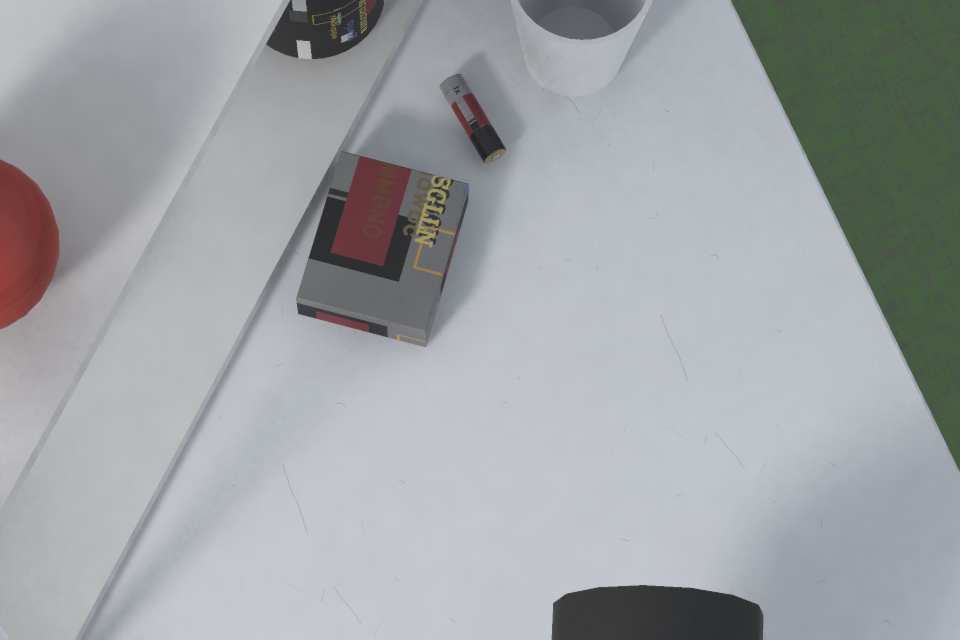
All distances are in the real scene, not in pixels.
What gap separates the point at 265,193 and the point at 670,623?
0.646 m

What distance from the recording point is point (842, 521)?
4.898ft

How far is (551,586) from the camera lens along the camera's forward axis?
148.0 cm

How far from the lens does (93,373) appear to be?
1499 millimetres

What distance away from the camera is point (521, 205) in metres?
1.544

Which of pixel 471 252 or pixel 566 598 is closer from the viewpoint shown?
pixel 566 598

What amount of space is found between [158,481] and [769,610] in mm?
323

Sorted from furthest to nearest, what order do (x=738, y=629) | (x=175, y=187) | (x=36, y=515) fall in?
(x=36, y=515) > (x=175, y=187) > (x=738, y=629)

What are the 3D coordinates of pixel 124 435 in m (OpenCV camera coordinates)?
(-0.185, 0.060, 1.489)

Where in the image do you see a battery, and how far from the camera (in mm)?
(472,118), 1544 mm

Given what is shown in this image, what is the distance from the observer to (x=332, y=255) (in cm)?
150.5

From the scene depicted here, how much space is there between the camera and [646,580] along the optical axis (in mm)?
1482

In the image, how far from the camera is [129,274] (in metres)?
1.236

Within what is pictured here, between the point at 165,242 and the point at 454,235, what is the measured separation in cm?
15.4

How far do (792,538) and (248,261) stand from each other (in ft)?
1.056

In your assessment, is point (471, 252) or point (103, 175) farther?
point (471, 252)

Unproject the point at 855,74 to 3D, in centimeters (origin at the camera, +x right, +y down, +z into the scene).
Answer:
(31.7, -20.7, 241.0)

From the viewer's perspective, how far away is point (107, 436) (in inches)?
58.61
